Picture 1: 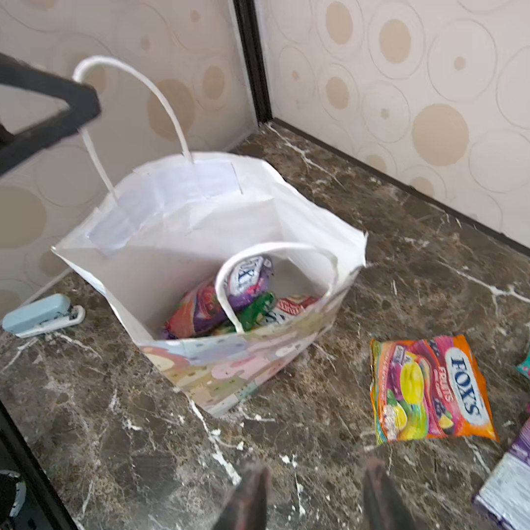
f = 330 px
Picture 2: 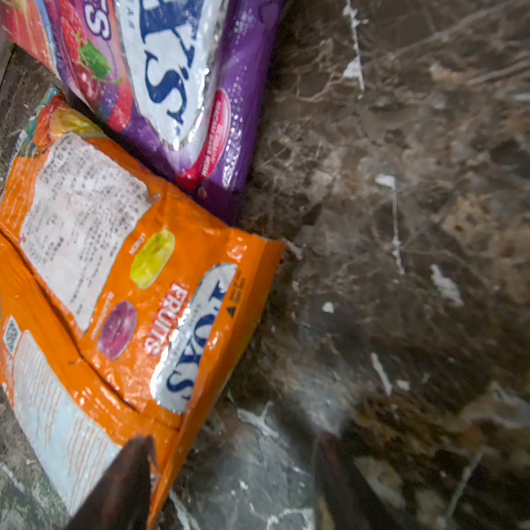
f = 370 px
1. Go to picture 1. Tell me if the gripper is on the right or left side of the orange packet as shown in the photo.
Left
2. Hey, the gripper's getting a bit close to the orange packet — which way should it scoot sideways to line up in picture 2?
Left
